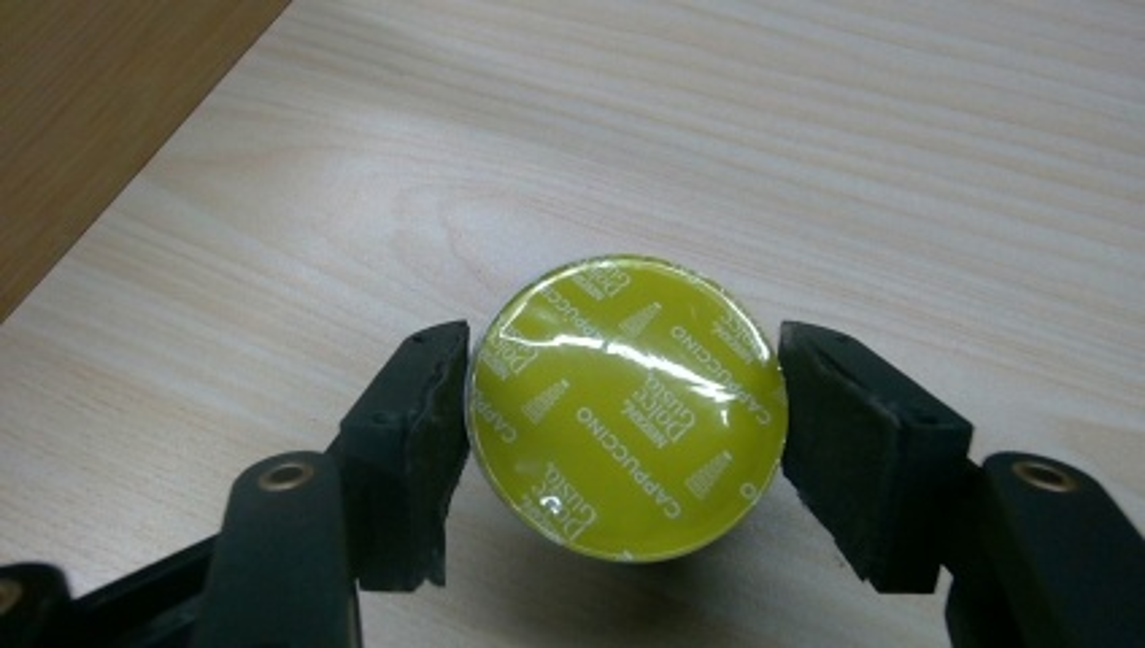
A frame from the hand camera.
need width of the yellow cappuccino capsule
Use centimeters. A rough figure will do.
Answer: 4 centimetres
